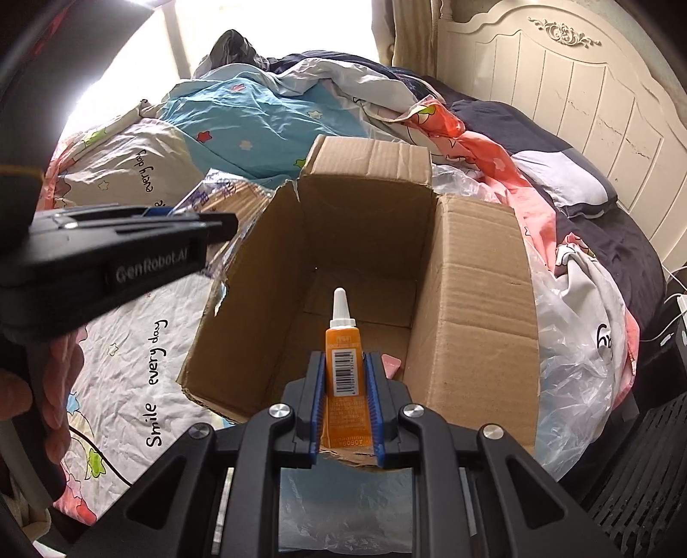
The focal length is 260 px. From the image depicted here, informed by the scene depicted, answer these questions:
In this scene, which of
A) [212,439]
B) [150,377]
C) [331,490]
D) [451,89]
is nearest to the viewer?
[212,439]

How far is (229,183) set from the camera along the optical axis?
0.549 ft

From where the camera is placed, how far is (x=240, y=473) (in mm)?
48

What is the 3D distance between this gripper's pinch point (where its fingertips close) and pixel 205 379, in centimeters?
12.3

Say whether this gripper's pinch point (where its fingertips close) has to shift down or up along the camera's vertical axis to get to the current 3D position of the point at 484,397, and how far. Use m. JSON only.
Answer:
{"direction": "down", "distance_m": 0.026}

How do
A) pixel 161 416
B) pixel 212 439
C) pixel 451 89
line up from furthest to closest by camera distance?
pixel 451 89 → pixel 161 416 → pixel 212 439

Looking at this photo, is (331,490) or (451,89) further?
(451,89)

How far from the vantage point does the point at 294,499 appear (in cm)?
18.8

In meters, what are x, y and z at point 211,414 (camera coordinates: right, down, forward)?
(-0.172, 0.156, 0.285)

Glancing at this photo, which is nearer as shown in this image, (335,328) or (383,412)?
(383,412)

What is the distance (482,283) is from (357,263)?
0.211 metres

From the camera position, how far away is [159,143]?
40.2 cm

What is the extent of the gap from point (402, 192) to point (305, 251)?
0.501 feet

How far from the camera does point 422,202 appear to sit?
26.4 centimetres

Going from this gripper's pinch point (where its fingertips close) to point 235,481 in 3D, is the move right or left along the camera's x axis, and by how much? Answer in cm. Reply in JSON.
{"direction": "left", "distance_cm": 2.6}

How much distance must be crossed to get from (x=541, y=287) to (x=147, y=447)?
0.571m

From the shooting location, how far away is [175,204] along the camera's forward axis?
475 millimetres

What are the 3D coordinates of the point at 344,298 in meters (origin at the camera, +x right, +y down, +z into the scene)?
(0.000, 0.002, 0.128)

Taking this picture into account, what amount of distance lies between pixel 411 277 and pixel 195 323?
1.098 ft

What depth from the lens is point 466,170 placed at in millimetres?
481

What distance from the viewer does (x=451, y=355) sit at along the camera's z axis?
0.151 metres

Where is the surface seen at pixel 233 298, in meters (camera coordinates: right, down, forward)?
(-0.096, 0.003, 0.215)

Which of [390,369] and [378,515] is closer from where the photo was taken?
[378,515]

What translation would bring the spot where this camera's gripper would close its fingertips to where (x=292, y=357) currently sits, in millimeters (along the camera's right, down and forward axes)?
(-65, 42, 189)

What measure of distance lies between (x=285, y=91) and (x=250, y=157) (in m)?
0.205

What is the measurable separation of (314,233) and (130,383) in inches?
15.04

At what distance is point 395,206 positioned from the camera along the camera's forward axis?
27.8 cm
